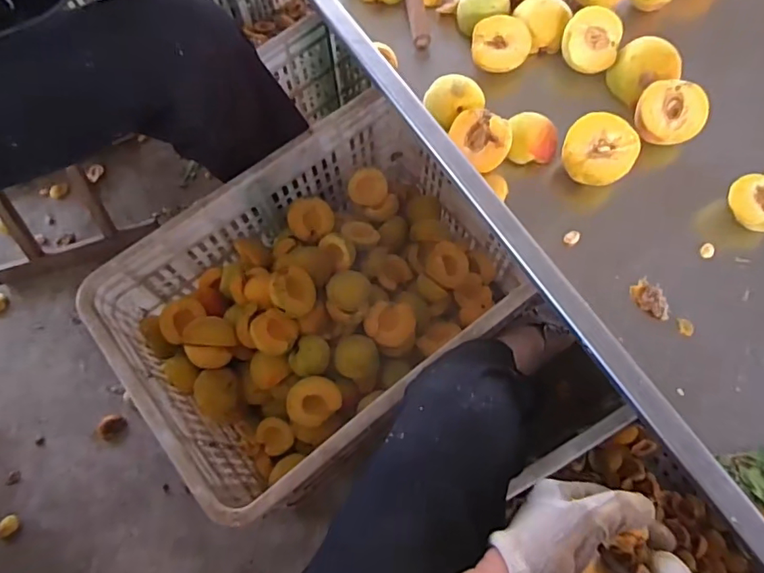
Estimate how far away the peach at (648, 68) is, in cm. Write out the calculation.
Endpoints: (608, 90), (675, 47)
Real size ≈ 8.4 cm
Size in pixels = √((675 − 608)² + (90 − 47)²) = 80 px
Focal length ≈ 510 px
Distance = focal length × real size / size in pixels = 510 × 8.4 / 80 = 53.5 cm
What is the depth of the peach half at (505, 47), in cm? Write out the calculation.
Endpoints: (471, 44), (532, 44)
Real size ≈ 6.6 cm
Size in pixels = 532 − 471 = 61 px
Distance = focal length × real size / size in pixels = 510 × 6.6 / 61 = 55.2 cm
